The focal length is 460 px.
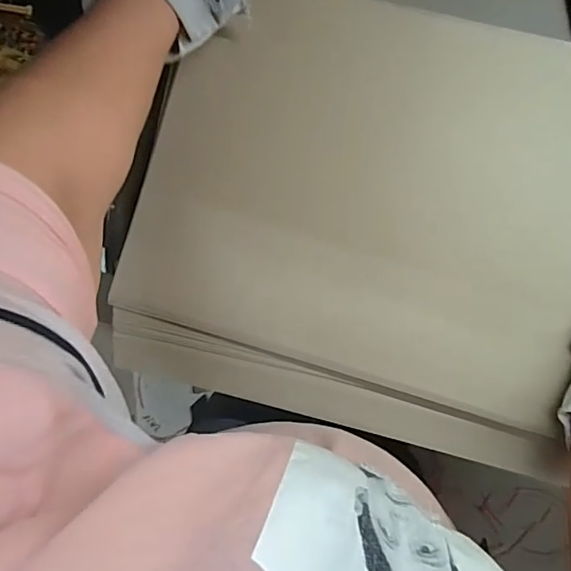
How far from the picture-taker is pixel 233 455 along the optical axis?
0.24 metres

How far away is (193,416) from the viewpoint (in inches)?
23.05

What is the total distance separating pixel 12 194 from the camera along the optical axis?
242mm

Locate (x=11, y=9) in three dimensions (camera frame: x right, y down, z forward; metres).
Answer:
(-0.275, -0.282, 0.471)

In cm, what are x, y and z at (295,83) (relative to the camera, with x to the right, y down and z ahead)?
(1.3, -24.3, 52.7)

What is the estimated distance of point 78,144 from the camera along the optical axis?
0.28 m

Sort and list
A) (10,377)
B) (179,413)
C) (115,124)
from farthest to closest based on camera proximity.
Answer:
(179,413) > (115,124) > (10,377)

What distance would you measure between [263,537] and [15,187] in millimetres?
202

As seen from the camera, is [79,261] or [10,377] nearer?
[10,377]

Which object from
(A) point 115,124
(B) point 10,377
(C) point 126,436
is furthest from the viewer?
(A) point 115,124

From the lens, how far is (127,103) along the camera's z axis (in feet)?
1.08

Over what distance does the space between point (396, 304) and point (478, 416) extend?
16.5 centimetres

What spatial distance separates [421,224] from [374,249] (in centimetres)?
6.9

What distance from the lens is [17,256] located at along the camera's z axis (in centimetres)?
22.5

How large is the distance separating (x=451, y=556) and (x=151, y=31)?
1.302 ft

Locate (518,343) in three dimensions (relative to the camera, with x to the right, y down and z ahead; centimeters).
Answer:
(27.8, 6.8, 53.2)

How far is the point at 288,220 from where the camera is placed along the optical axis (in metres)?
0.59

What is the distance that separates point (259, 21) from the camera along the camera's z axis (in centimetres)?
48.0

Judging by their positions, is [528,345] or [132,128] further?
[528,345]

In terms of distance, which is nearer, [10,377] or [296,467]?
[10,377]

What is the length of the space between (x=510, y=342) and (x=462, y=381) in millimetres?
75

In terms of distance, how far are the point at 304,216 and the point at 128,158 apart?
0.29 meters

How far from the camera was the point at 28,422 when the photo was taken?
0.19 meters
